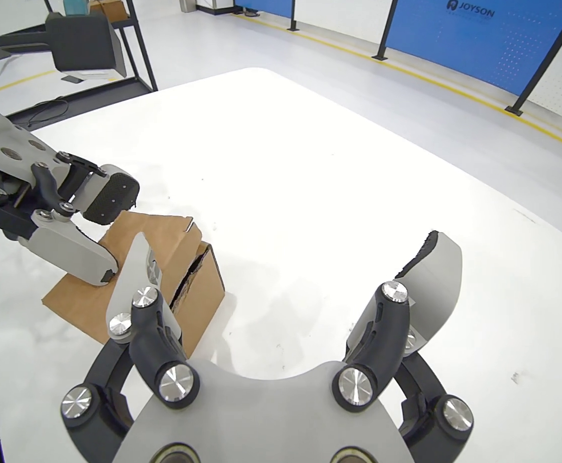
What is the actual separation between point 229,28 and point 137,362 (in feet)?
13.452

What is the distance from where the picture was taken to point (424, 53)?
7.339ft

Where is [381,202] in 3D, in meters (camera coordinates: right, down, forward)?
(0.127, -0.035, 0.316)

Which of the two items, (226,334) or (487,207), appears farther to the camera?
(487,207)

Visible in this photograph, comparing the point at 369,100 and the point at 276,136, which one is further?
the point at 369,100

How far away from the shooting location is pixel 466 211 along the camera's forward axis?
311 mm

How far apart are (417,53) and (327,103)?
267.1cm

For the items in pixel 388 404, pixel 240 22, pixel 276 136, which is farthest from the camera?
pixel 240 22

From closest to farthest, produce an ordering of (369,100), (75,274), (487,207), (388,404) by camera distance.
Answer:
(75,274), (388,404), (487,207), (369,100)

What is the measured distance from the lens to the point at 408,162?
369 millimetres

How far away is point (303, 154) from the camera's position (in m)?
0.372

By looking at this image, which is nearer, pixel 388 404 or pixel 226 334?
pixel 388 404

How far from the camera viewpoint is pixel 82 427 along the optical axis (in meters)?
0.061

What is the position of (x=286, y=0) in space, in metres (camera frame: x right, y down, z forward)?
(0.051, -2.952, 2.883)

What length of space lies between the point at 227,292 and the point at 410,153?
0.351m

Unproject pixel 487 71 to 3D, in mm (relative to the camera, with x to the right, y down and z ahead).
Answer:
(1784, -1370, 1939)

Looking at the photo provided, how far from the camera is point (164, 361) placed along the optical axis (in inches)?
2.66

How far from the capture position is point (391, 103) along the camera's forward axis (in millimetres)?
1884

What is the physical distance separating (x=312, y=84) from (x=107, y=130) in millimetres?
2038

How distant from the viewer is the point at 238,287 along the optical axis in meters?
0.240

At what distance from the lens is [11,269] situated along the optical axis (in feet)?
0.790

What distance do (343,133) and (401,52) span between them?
283.8cm

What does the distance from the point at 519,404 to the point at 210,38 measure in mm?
3708
